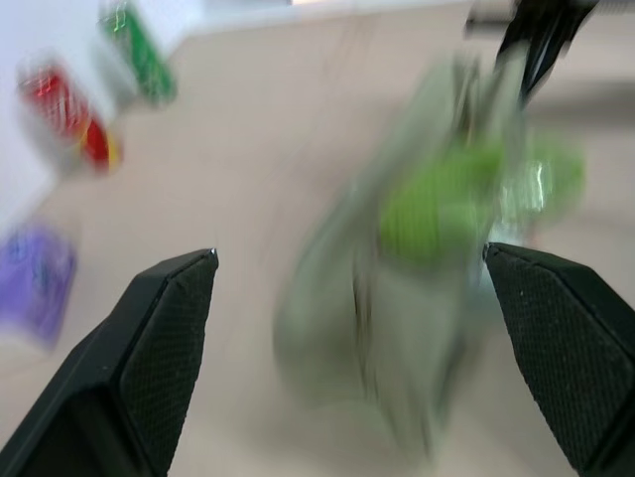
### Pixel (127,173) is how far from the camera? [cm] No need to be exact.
54

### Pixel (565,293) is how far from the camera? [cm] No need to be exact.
7

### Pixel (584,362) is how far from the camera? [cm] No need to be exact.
7

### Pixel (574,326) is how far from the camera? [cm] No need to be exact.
7

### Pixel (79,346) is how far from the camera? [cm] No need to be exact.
6

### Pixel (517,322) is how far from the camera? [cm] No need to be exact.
9

